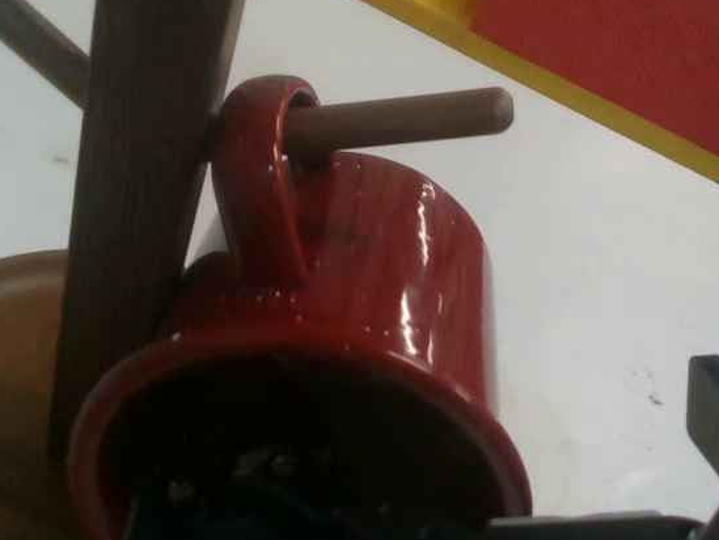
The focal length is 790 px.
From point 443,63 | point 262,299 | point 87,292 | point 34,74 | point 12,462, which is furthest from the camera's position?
point 443,63

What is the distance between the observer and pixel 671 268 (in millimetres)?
440

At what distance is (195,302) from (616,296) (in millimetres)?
291

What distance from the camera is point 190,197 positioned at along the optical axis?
6.91 inches

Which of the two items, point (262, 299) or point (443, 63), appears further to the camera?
point (443, 63)

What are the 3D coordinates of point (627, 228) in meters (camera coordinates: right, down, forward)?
(0.154, -0.024, 0.454)

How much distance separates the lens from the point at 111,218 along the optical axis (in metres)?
0.17

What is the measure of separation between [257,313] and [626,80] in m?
0.68

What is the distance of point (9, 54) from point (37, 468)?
23.5 centimetres

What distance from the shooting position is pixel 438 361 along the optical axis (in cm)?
15.6

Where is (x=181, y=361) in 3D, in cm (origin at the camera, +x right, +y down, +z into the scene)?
(-3.5, 1.8, 15.5)

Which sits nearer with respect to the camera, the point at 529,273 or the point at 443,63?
the point at 529,273

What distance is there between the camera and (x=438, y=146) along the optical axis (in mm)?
453

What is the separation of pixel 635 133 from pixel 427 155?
41.1 centimetres

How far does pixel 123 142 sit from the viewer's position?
0.16m

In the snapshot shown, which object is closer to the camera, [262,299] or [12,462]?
[262,299]

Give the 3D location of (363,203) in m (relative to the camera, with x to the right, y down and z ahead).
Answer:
(0.001, -0.016, 0.187)

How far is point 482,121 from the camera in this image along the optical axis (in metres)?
0.15

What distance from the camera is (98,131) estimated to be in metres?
0.16

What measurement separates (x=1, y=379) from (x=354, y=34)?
1.101ft

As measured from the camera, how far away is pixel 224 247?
180 mm

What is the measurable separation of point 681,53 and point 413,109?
65.1 centimetres

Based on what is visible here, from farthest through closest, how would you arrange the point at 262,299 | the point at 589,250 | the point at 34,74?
the point at 589,250, the point at 34,74, the point at 262,299
